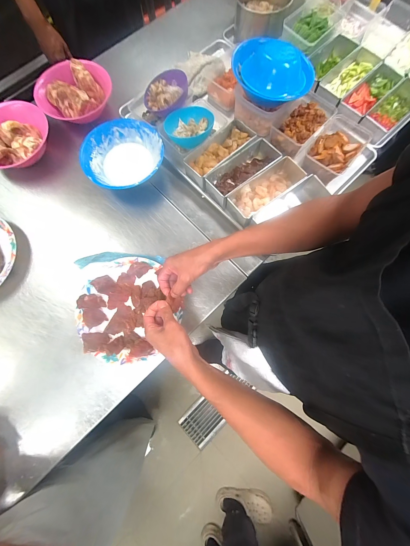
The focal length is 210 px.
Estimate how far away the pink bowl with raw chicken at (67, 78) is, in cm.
63.2
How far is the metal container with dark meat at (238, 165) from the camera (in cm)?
59.9
